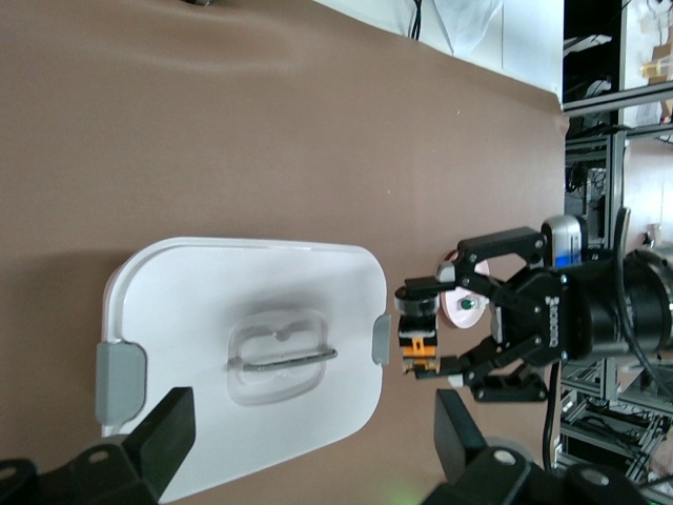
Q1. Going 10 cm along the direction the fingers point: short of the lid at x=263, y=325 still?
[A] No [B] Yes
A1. [B]

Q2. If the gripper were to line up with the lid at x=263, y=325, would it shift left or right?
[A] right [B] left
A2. [B]

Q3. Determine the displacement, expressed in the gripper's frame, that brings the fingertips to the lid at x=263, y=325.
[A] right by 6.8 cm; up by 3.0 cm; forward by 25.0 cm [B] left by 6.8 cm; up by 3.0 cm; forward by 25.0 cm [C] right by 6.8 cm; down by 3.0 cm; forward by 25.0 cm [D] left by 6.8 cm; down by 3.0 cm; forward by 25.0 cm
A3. [D]

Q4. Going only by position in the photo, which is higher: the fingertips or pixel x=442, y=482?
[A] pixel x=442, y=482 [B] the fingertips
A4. [B]

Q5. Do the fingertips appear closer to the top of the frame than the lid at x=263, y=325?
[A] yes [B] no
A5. [B]

